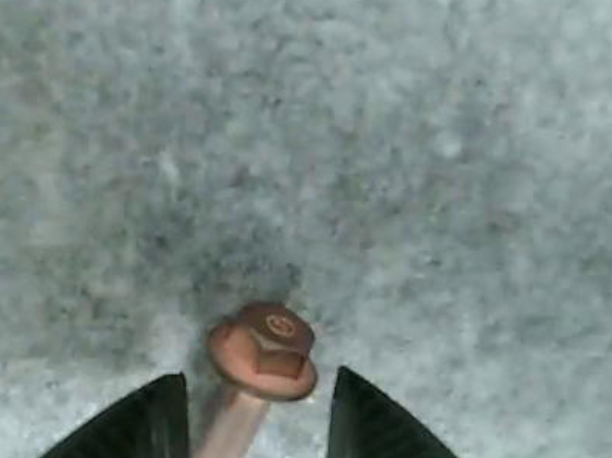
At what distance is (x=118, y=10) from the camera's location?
0.350 feet

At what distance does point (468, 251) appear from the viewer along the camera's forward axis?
13.7 centimetres

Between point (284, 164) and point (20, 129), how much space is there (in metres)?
0.044

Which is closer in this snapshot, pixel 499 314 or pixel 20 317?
pixel 20 317

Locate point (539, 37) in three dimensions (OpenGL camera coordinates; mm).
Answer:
(39, 32, -124)

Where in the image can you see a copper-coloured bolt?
(239,438)

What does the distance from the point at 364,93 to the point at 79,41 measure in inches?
1.85

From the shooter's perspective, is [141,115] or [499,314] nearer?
[141,115]

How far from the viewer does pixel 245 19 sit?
0.367ft

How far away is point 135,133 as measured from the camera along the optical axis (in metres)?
0.114

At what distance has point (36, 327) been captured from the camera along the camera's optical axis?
12.3 centimetres

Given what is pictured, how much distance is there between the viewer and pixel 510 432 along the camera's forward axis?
0.158 meters

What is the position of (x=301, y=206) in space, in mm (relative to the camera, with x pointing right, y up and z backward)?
(-1, 4, -126)

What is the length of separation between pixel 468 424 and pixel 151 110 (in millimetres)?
96

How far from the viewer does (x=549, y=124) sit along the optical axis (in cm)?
13.1

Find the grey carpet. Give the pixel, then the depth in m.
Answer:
(437,136), 0.127 m

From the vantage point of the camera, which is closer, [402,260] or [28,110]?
[28,110]

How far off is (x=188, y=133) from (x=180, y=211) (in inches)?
0.54

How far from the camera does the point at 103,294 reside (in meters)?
0.124
